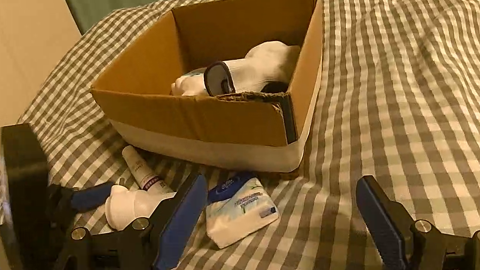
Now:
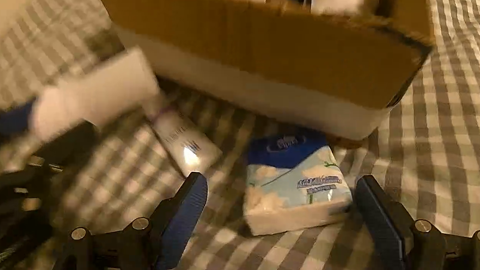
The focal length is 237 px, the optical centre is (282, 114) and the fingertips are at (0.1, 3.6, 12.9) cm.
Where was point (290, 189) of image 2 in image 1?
[231, 208]
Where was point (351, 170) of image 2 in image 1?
[287, 192]
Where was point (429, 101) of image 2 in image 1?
[344, 128]
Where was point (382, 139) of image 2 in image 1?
[311, 167]
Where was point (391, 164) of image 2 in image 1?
[314, 185]
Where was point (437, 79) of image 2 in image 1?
[353, 108]
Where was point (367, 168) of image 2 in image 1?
[297, 191]
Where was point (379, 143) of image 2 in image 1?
[309, 171]
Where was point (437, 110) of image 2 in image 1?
[350, 134]
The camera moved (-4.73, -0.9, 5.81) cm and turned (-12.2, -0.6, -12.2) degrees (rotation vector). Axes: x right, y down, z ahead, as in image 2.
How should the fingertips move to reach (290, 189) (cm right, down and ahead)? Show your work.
In image 1: (231, 208)
Lens distortion: too large to triangulate
Depth ≈ 11.3 cm
Right of the camera = (x - centre x) * depth / focal length = (290 - 282) * 11.3 / 237 = 0.4 cm
Down from the camera = (y - centre y) * depth / focal length = (189 - 114) * 11.3 / 237 = 3.6 cm
Offset = (right, down, depth) - fingertips = (0.4, 3.6, 11.3) - (0.1, 3.6, 12.9) = (0.3, 0.0, -1.6) cm
Between the fingers? yes
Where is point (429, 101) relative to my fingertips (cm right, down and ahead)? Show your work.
In image 1: (344, 128)
Lens distortion: too large to triangulate
Depth ≈ 14.7 cm
Right of the camera ≈ 10.6 cm
Down from the camera ≈ -0.9 cm
Offset = (right, down, depth) - fingertips = (10.6, -0.9, 14.7) - (0.1, 3.6, 12.9) = (10.5, -4.5, 1.8) cm
Between the fingers? no
